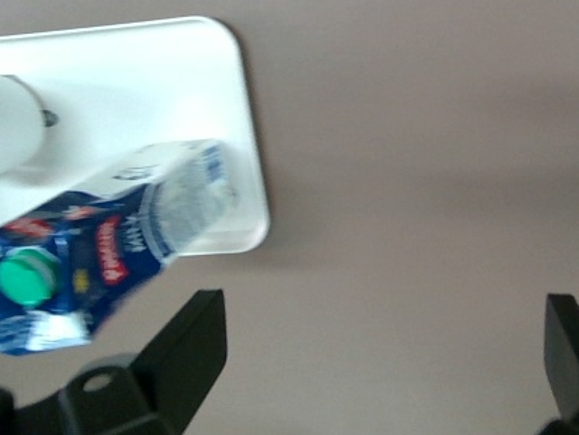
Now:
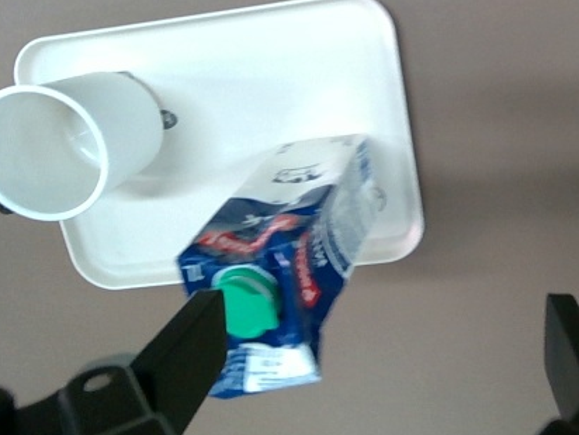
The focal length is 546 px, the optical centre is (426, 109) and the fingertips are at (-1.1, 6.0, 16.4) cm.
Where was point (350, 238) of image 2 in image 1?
[182, 230]
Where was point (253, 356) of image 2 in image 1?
[39, 322]
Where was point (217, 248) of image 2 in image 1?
[21, 232]
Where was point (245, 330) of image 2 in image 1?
[22, 299]
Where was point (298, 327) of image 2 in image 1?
[73, 298]
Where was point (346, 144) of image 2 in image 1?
[191, 148]
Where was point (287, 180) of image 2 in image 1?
[125, 177]
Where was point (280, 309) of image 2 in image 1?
[55, 283]
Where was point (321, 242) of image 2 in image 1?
[139, 231]
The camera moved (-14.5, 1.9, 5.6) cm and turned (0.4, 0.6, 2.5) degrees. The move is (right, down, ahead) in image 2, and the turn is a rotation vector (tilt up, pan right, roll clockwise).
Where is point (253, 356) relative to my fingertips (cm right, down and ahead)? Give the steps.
In image 1: (39, 322)
Lens distortion: small
Without the rotation = (39, 322) rotated by (-0.4, -0.6, -2.5) degrees = (39, 345)
Shift in x = 39 - 253 = -214 px
Pixels from centre = 39 - 426 = -387 px
Depth = (focal length * move right - pixels from centre * move ahead) / shift = (546 * (-14.5) - (-387) * 5.6) / (-214) = (-7917 - (-2167.2)) / (-214) = -5749.8 / (-214) = 26.9 cm
Right of the camera ~ -8.6 cm
Down from the camera ~ 12.3 cm
From the fingertips = (right, down, depth) - fingertips = (-8.6, 12.3, 26.9) - (-1.1, 6.0, 16.4) = (-7.5, 6.3, 10.5) cm
Would the fingertips close on that exact spot? no
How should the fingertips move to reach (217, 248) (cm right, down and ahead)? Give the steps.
In image 1: (21, 232)
Lens distortion: small
Without the rotation = (21, 232) rotated by (-0.4, -0.6, -2.5) degrees = (17, 255)
Shift in x = 17 - 217 = -200 px
Pixels from centre = 17 - 426 = -409 px
Depth = (focal length * move right - pixels from centre * move ahead) / shift = (546 * (-14.5) - (-409) * 5.6) / (-200) = (-7917 - (-2290.4)) / (-200) = -5626.6 / (-200) = 28.1 cm
Right of the camera ~ -10.9 cm
Down from the camera ~ 7.2 cm
From the fingertips = (right, down, depth) - fingertips = (-10.9, 7.2, 28.1) - (-1.1, 6.0, 16.4) = (-9.8, 1.2, 11.7) cm
Would the fingertips close on that exact spot? no
